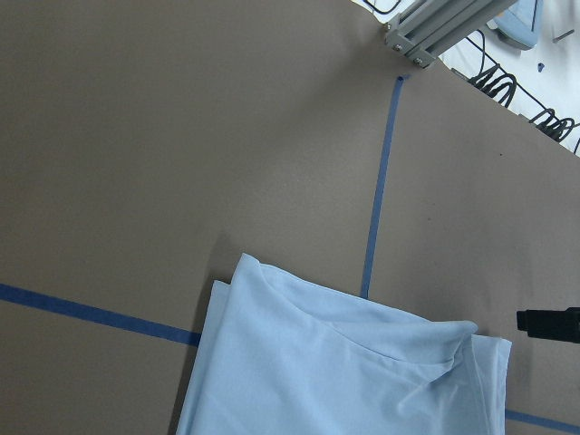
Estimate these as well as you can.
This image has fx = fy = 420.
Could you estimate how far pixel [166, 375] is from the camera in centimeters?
Looks like 31.9 cm.
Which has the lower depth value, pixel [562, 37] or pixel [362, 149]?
Pixel [362, 149], it seems.
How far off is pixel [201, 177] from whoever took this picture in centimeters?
That's 36.5 cm.
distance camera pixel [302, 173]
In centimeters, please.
About 41.3 cm from the camera.
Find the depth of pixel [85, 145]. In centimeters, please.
Estimated at 32.6 cm.
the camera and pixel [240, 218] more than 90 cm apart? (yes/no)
No
